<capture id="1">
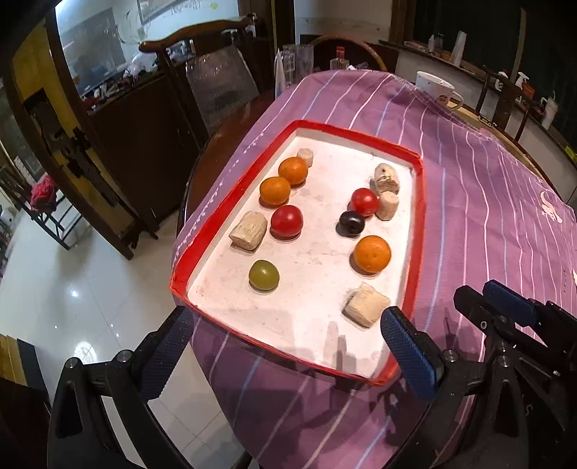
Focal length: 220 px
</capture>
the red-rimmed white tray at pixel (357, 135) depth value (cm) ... 29.1
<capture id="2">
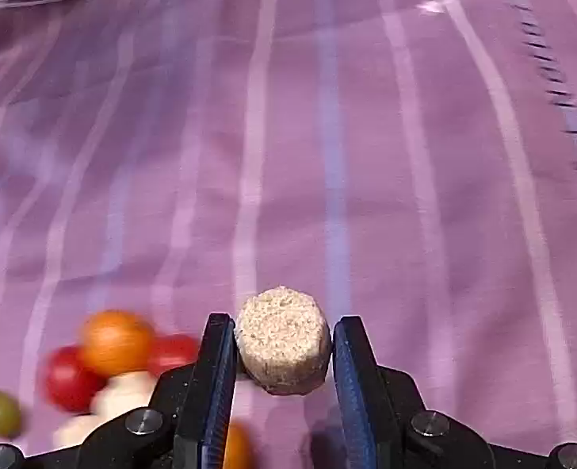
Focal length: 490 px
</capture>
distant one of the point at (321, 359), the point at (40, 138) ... point at (40, 138)
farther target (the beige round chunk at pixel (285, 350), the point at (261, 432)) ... point at (261, 432)
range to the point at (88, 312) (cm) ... 24.4
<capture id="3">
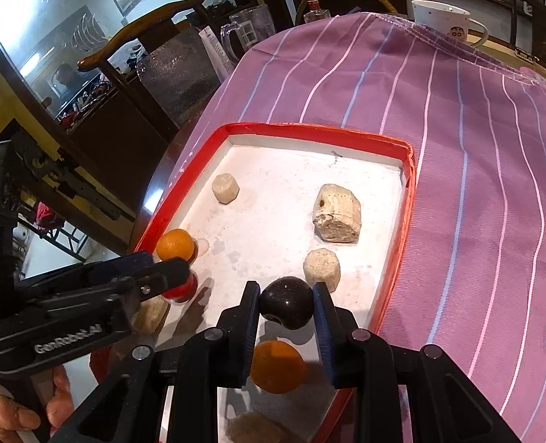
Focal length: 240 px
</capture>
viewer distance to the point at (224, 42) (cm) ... 35.6
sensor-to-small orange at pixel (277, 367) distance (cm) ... 11.6
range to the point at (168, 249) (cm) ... 18.8
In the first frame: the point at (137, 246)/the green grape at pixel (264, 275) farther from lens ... point at (137, 246)
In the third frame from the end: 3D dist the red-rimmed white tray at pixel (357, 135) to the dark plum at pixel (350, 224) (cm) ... 16.5
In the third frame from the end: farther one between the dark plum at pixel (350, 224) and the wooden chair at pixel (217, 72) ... wooden chair
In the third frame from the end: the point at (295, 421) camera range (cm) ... 14.0
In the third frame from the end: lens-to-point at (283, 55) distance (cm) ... 39.7
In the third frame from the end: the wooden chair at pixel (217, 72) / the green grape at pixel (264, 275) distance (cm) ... 63.3
